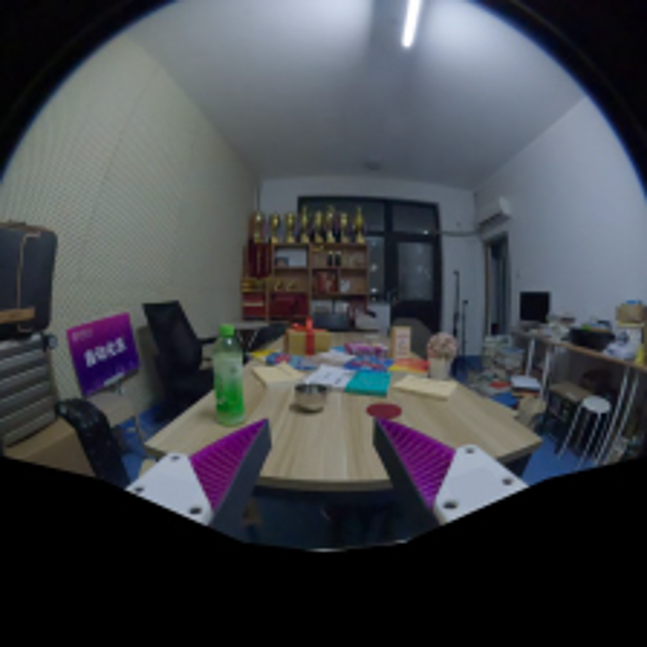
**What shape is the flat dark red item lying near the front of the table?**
Round, like a disc

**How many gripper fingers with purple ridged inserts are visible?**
Two

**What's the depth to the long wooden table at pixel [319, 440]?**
~45 cm

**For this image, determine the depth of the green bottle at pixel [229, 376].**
~46 cm

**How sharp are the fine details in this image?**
The image is low-resolution and somewhat blurry, so fine details are hard to make out.

